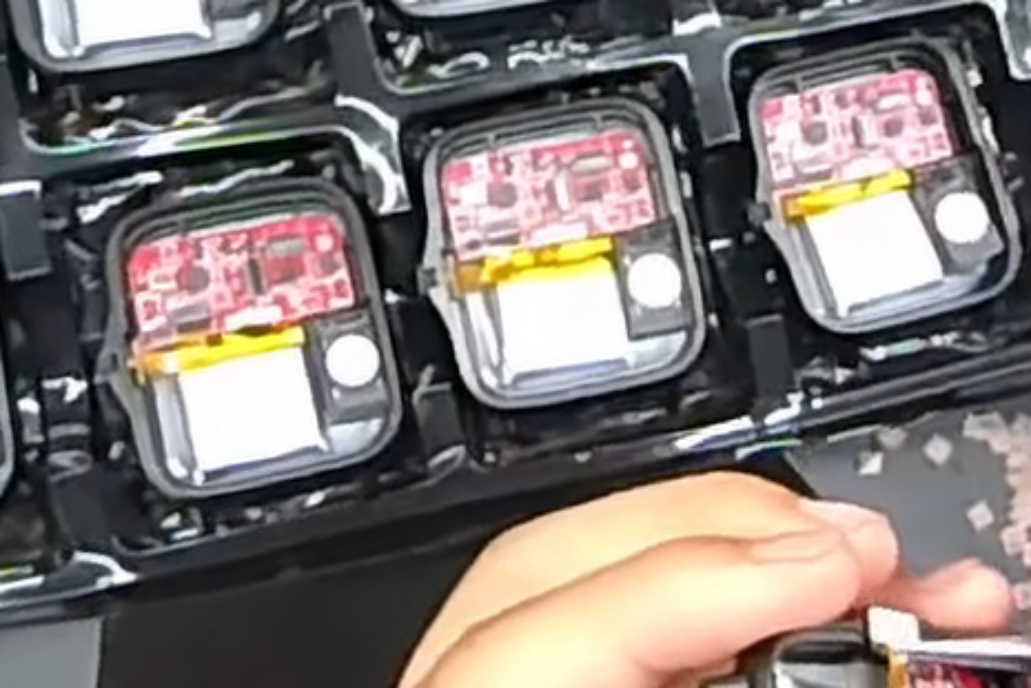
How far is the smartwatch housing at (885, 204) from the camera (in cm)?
23.8
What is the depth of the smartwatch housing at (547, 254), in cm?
22.9
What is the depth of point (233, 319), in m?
0.219
